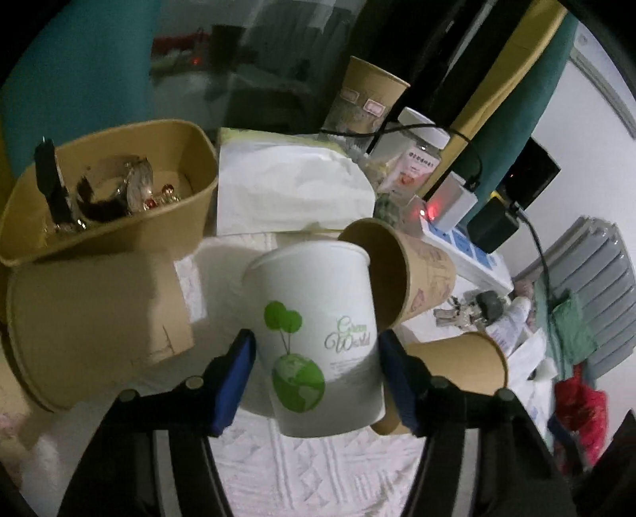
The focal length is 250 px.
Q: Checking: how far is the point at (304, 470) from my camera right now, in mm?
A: 110 mm
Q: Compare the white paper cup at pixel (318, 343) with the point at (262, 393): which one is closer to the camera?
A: the white paper cup at pixel (318, 343)
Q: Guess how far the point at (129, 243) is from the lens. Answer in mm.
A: 104 mm
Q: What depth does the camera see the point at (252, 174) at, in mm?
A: 158 mm
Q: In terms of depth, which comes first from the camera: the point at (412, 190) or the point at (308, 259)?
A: the point at (308, 259)
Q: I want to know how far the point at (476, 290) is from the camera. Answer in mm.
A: 267 mm
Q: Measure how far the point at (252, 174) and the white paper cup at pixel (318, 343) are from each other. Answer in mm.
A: 124 mm
